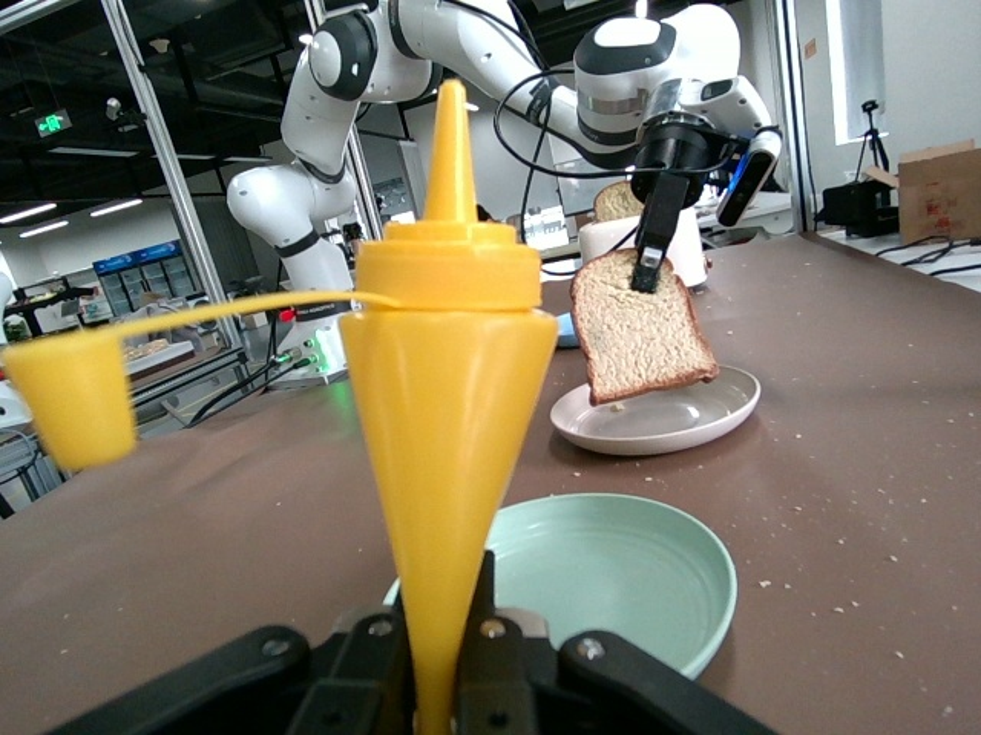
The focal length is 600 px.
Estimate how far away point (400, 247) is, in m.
0.108
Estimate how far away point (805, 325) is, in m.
0.772
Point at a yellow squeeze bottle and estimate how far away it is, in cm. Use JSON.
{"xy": [448, 366], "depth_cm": 10.5}
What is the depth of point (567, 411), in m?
0.614
